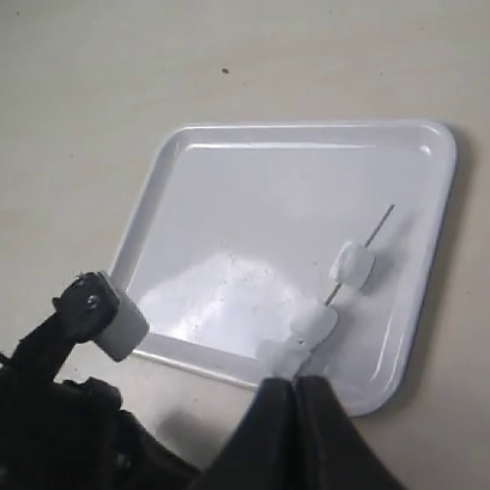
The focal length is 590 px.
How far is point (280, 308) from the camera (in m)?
0.387
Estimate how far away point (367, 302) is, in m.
0.358
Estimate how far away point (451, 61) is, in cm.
39.7
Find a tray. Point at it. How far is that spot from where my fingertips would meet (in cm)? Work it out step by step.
Where the fingertips would meet: at (295, 419), depth ≈ 12.0 cm
Tray: at (247, 210), depth ≈ 43.4 cm
Ahead = object depth − fingertip depth = 43.4 − 12.0 = 31.4 cm
Right of the fingertips ≈ -3.7 cm
Down from the fingertips ≈ -7.0 cm
Straight-line distance = √(ahead² + right² + down²) = √(31.4² + (-3.7)² + (-7.0)²) = 32.4 cm
